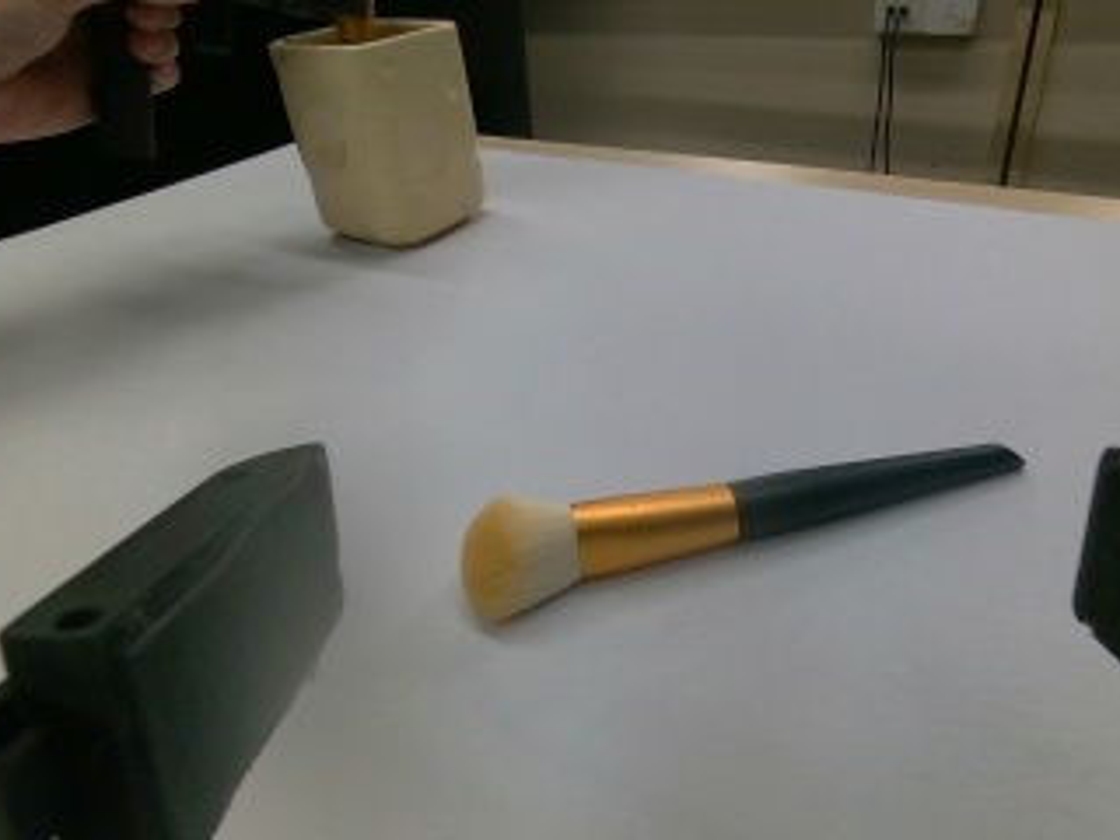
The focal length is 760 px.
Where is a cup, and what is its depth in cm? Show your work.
Position in the image: (386, 131)
Edge pixels: (302, 150), (470, 117)
Size in the image = sqrt((470 - 302)^2 + (150 - 117)^2) = 171 px
True size: about 9.5 cm
Distance = focal length * true size / size in the image = 760 * 9.5 / 171 = 42.2 cm
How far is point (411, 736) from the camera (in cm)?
17.9
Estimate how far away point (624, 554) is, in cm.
21.0
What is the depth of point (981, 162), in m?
1.411
